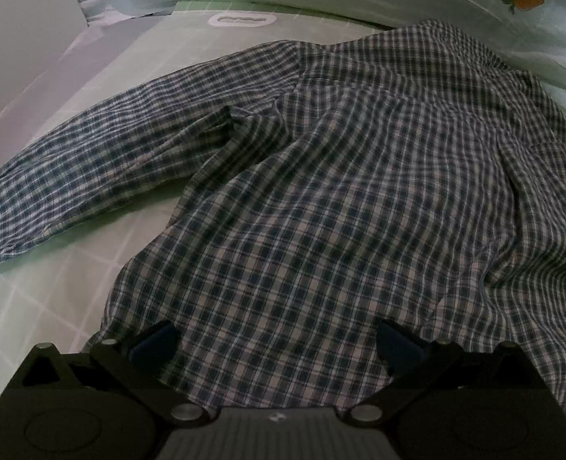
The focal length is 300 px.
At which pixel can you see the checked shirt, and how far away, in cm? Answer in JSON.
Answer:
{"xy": [338, 200], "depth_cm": 16.9}

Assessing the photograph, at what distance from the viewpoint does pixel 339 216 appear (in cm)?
16.3

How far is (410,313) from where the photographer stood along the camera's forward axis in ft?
0.466

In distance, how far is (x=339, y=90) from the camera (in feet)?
0.736

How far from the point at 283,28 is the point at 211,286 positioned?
358 millimetres

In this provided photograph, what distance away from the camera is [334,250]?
0.512 ft

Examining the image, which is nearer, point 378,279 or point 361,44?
point 378,279

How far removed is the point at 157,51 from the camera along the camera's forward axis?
32.1cm

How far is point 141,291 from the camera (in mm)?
139

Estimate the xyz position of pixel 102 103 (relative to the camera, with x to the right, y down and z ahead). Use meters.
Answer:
(-0.177, -0.129, 0.244)

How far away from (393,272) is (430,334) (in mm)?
39

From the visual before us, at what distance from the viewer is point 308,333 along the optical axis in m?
0.139

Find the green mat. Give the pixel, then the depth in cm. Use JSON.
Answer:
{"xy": [33, 306], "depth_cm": 14.8}

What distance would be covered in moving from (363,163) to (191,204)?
114mm

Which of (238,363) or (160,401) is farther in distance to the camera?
(238,363)

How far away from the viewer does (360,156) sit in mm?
197

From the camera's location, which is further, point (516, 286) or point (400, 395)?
point (516, 286)

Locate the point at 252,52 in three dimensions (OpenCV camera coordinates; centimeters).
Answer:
(-3.1, -18.0, 27.0)

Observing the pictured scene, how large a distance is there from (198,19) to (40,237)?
15.09 inches
